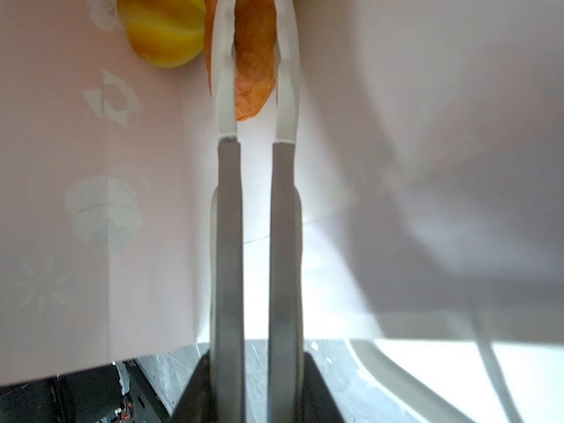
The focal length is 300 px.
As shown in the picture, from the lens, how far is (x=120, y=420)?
369mm

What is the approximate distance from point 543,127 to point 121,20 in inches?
8.33

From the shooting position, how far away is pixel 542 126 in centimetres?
12.1

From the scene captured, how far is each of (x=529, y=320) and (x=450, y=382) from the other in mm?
45

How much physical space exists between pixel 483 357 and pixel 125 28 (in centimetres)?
24.4

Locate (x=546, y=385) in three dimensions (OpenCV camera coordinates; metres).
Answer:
(0.105, 0.065, 0.133)

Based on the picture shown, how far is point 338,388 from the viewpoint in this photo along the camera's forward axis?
0.634 feet

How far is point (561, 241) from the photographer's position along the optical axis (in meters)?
0.12

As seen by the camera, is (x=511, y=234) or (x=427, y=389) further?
(x=427, y=389)

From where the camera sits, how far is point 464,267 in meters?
0.14

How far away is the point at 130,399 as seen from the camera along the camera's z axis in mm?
345

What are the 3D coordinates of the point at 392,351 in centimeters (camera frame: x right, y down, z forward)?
(5.8, 7.0, 16.8)

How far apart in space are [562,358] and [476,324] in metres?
0.03

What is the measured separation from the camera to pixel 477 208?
0.447ft

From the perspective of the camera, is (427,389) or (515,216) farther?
(427,389)

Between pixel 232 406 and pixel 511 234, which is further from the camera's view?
pixel 511 234

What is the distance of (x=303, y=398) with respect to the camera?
0.07 metres
